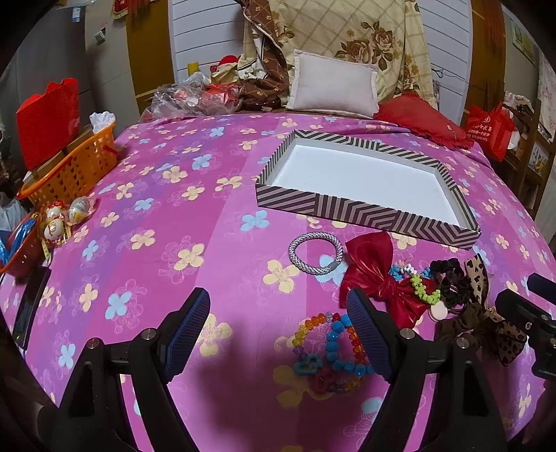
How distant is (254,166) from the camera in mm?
371

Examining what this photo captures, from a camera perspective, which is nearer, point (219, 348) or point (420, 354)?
point (420, 354)

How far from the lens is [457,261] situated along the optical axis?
0.18m

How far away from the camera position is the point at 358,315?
9.6cm

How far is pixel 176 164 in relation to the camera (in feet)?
1.23

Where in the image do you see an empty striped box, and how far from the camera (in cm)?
(368, 214), 24.1 cm

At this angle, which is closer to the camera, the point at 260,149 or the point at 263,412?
the point at 263,412

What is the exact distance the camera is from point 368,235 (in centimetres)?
19.9

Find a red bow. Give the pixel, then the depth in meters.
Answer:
(376, 274), 0.187 meters

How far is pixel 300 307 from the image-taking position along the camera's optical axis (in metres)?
0.19

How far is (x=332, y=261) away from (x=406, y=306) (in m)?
0.09

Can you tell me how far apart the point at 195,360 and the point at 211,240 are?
14.1 cm

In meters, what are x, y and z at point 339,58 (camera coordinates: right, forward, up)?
(0.299, 0.755, 0.854)

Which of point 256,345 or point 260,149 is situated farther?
point 260,149

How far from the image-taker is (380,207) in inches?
8.97

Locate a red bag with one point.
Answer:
(48,118)

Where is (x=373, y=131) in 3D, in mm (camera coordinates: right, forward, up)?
(268, 511, 286)

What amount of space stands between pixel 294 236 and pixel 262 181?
0.09 m

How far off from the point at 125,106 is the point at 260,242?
1580 millimetres

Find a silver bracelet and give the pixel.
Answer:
(314,253)

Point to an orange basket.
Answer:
(70, 167)

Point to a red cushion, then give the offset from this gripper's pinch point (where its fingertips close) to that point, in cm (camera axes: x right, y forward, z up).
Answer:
[420,118], offset (52.4, 43.8, 45.8)

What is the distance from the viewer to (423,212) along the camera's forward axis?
0.28 meters
